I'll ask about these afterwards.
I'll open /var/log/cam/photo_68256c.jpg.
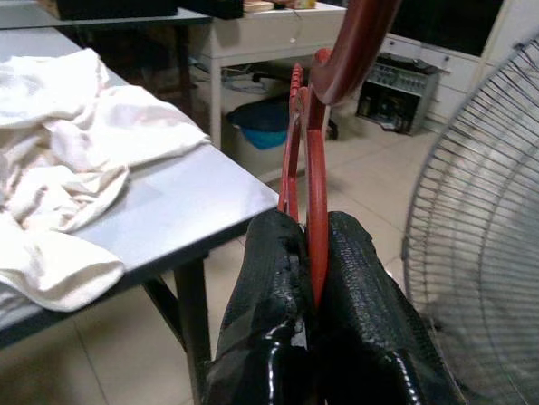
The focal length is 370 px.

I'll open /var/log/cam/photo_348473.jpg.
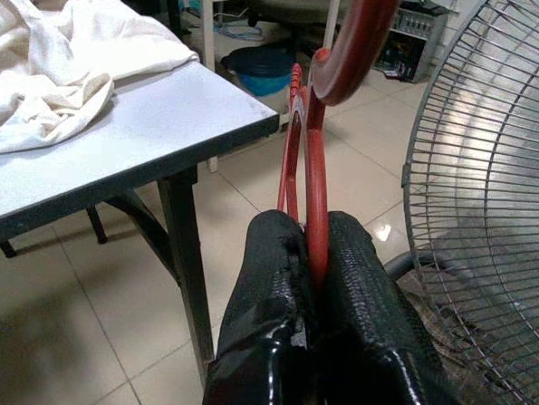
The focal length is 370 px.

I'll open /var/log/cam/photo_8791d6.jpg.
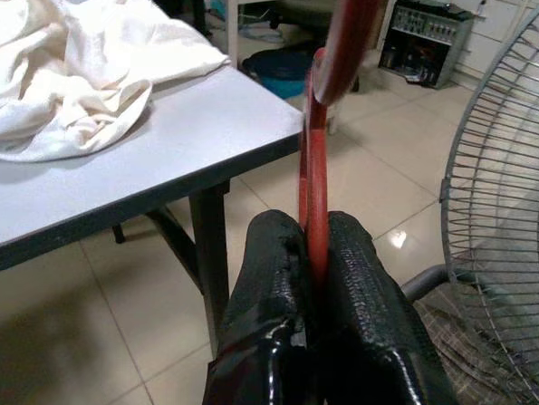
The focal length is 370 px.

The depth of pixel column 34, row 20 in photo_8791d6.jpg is 9 in.
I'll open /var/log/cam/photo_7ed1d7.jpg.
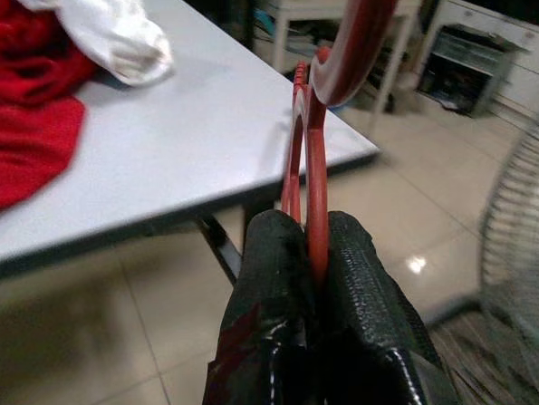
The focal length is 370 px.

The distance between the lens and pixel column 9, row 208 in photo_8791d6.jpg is 8 in.
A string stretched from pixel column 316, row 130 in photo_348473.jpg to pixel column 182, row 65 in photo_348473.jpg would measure 12 in.
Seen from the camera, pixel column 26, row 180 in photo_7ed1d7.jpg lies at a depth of 8 in.
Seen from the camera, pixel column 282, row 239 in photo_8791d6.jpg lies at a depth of 3 in.
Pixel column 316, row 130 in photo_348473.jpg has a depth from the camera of 3 in.
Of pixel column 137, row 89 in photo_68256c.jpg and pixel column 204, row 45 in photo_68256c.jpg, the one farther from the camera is pixel column 204, row 45 in photo_68256c.jpg.
